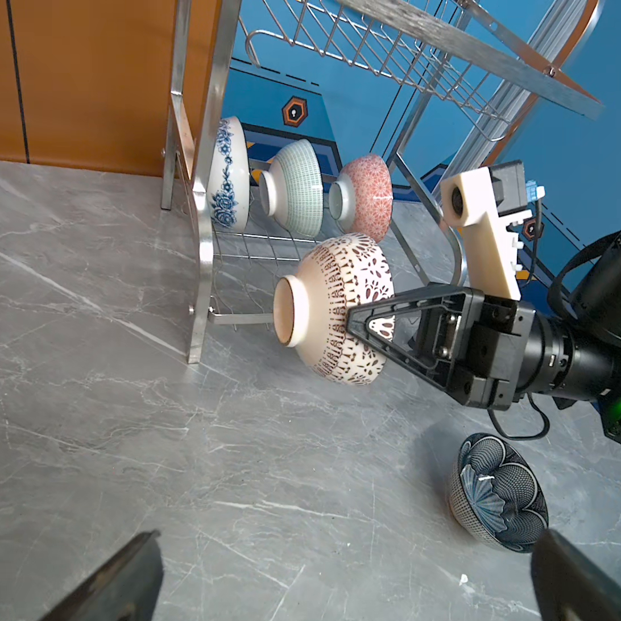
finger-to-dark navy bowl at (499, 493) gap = 40 cm
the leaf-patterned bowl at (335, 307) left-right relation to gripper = left
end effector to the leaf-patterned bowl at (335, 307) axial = 18 cm
